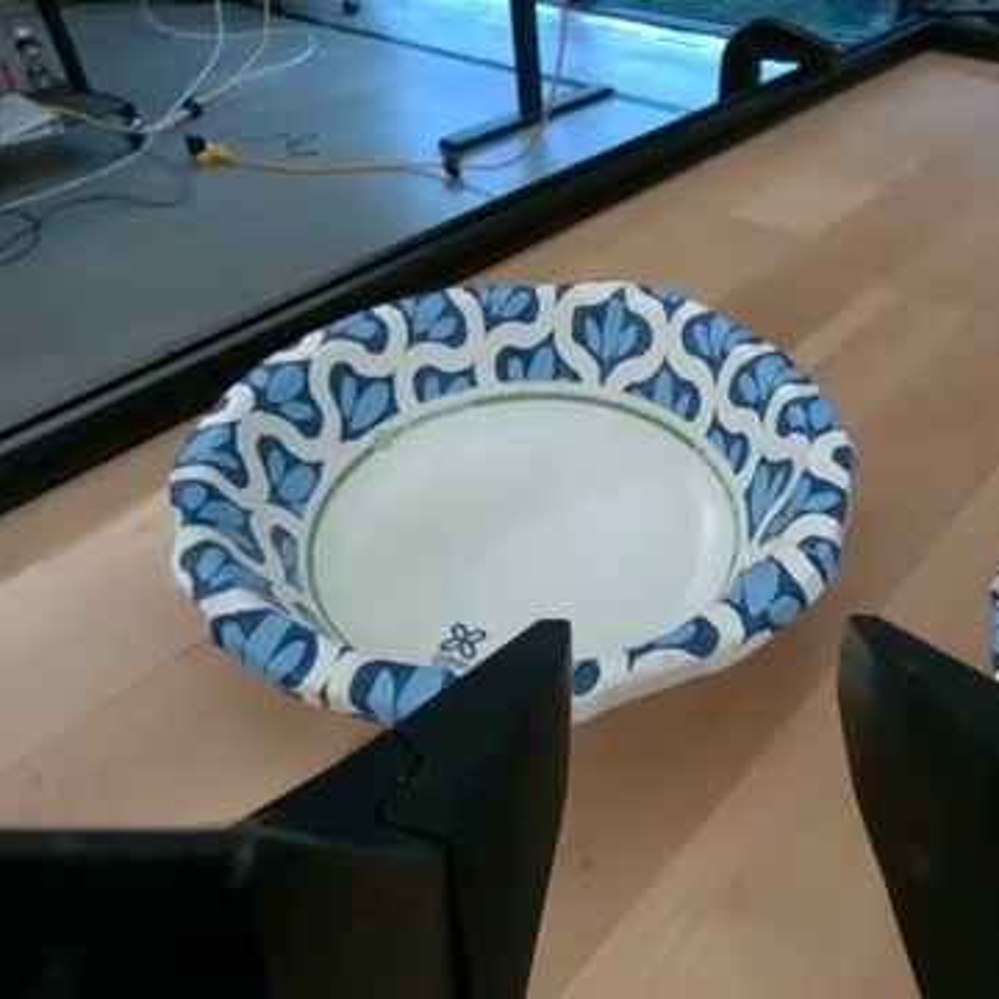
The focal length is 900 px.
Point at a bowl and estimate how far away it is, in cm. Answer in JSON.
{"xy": [511, 456], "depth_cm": 29.2}
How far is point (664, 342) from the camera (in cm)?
29.2
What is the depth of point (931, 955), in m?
0.08
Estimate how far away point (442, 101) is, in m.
2.39
